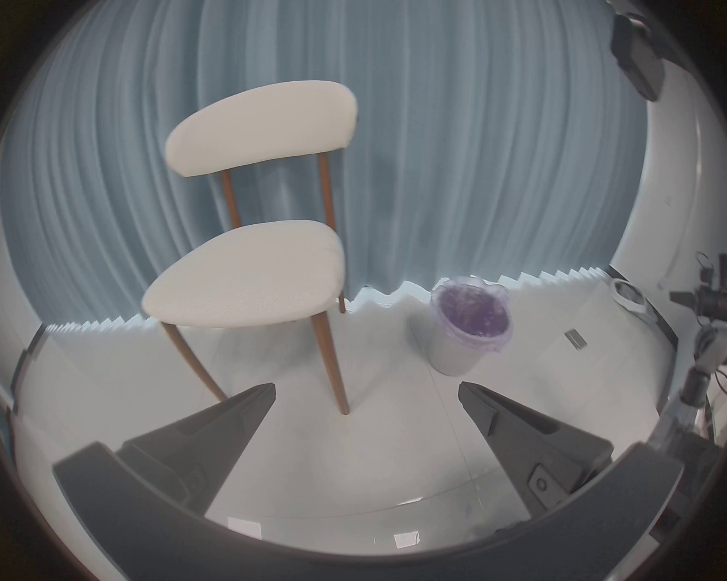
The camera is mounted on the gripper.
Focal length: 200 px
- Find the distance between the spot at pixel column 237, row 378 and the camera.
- 58.2 cm.
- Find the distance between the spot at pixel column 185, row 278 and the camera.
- 30.7 cm.
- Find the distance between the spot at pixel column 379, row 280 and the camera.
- 86.5 cm.
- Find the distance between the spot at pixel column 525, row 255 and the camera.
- 90.4 cm.
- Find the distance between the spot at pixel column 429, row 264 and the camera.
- 88.2 cm.
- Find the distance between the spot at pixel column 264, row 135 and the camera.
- 36.5 cm.
